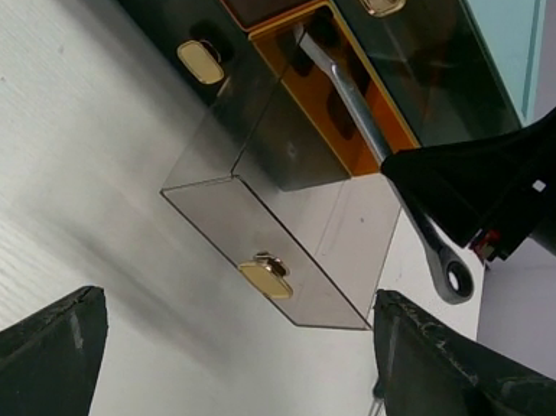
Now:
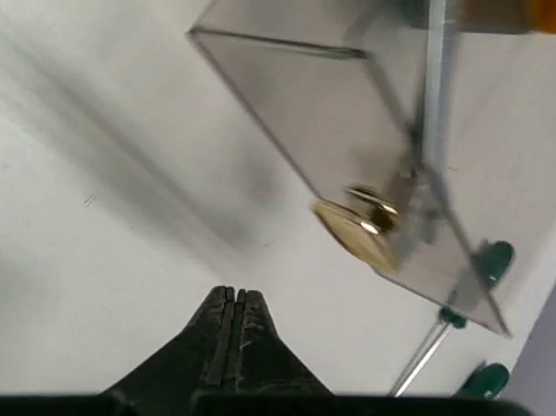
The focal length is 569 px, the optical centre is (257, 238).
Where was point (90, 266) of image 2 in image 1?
[112, 353]
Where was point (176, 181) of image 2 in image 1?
[156, 296]
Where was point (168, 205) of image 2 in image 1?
[154, 312]
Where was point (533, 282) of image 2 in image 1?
hidden
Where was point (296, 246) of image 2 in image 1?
[243, 337]
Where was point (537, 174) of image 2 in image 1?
[419, 276]
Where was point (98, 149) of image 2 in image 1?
[110, 279]
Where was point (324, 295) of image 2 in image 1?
[271, 374]
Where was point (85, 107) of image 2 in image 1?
[100, 256]
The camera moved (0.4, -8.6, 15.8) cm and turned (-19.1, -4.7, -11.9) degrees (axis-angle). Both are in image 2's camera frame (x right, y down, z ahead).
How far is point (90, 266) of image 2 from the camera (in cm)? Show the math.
Match in image 1: (112, 353)
Lens distortion: small
With the camera's turn undone = (112, 353) rotated by (19.1, 4.7, 11.9) degrees = (161, 135)
Disparity in y = 135 − 266 = -131 px
Pixels from centre = 135 − 238 = -103 px
Depth = (focal length × move down − pixels from centre × move ahead) ÷ disparity = (569 × (-8.6) − (-103) × 15.8) ÷ (-131) = (-4893.4 − (-1627.4)) ÷ (-131) = -3266 ÷ (-131) = 24.9 cm
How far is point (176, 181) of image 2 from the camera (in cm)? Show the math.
Match in image 1: (156, 296)
Lens distortion: small
With the camera's turn undone = (156, 296) rotated by (19.1, 4.7, 11.9) degrees = (212, 88)
Disparity in y = 88 − 181 = -93 px
Pixels from centre = 88 − 238 = -150 px
Depth = (focal length × move down − pixels from centre × move ahead) ÷ disparity = (569 × (-8.6) − (-150) × 15.8) ÷ (-93) = (-4893.4 − (-2370)) ÷ (-93) = -2523.4 ÷ (-93) = 27.1 cm
